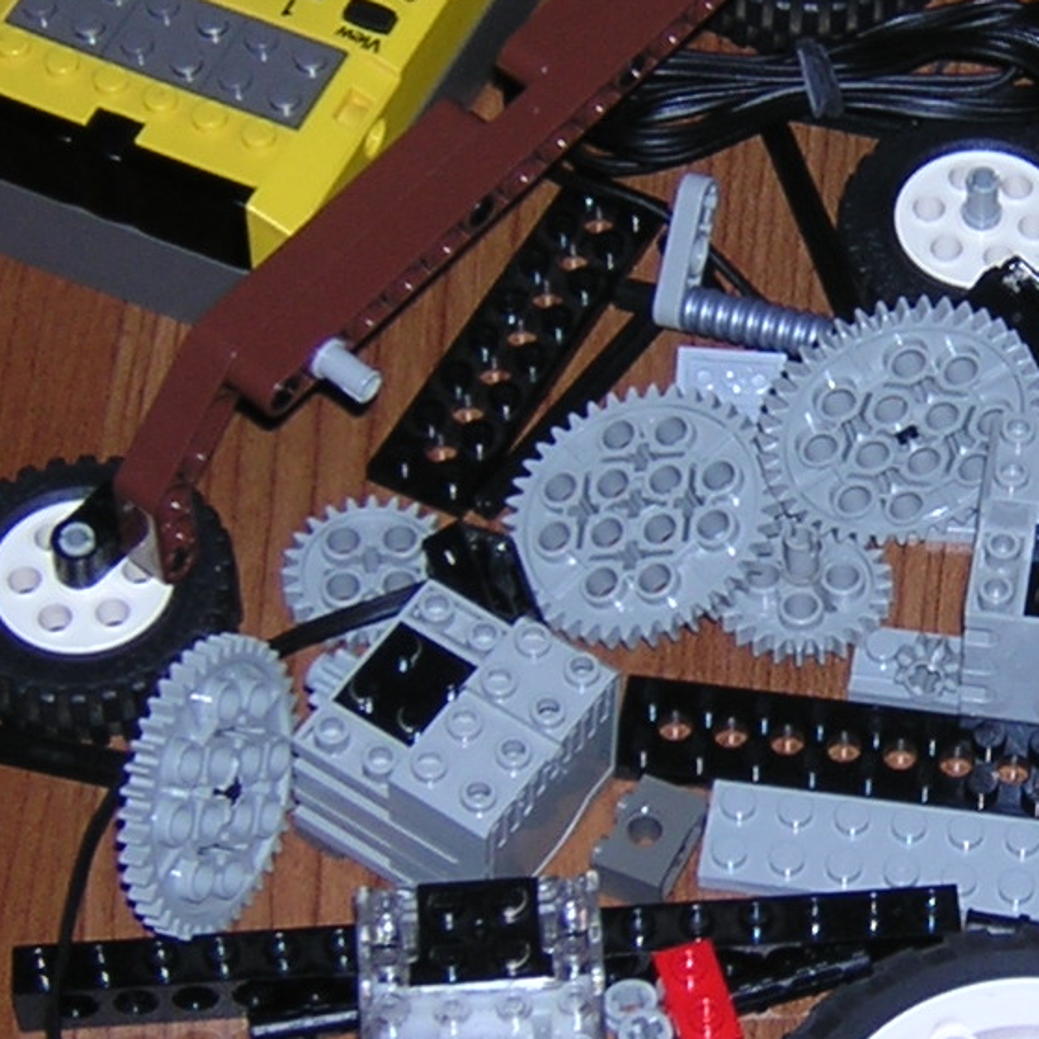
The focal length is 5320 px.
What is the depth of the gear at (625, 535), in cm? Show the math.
Opposite edges: (509, 518), (773, 518)
Physical size ≈ 3.8 cm
Size in pixels = 773 − 509 = 264 px
Depth = focal length × physical size ÷ size in pixels = 5320 × 3.8 ÷ 264 = 76.6 cm
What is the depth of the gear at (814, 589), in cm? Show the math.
Opposite edges: (857, 538), (773, 659)
Physical size ≈ 2.1 cm
Size in pixels = √((857 − 773)² + (659 − 538)²) = 147 px
Depth = focal length × physical size ÷ size in pixels = 5320 × 2.1 ÷ 147 = 76.0 cm
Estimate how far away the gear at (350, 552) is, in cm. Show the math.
Opposite edges: (279, 576), (438, 525)
Physical size ≈ 2.4 cm
Size in pixels = √((438 − 279)² + (576 − 525)²) = 167 px
Depth = focal length × physical size ÷ size in pixels = 5320 × 2.4 ÷ 167 = 76.5 cm
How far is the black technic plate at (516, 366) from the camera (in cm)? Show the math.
Opposite edges: (626, 190), (410, 497)
Physical size ≈ 5.6 cm
Size in pixels = √((626 − 410)² + (497 − 190)²) = 375 px
Depth = focal length × physical size ÷ size in pixels = 5320 × 5.6 ÷ 375 = 79.4 cm
